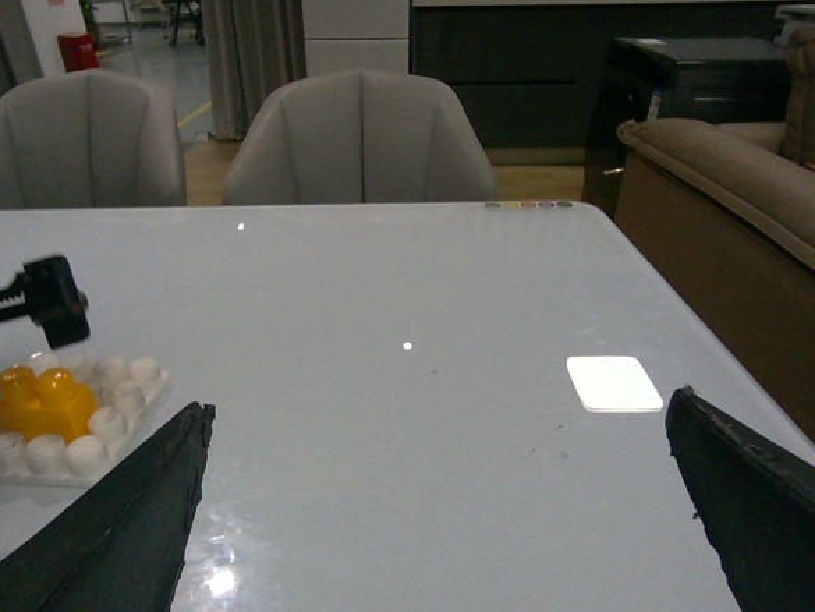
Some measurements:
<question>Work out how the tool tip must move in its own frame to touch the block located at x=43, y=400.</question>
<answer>It's 0.252 meters to the left, 0.211 meters down and 0.235 meters forward.</answer>
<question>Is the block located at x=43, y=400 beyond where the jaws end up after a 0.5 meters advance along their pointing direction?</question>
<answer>no</answer>
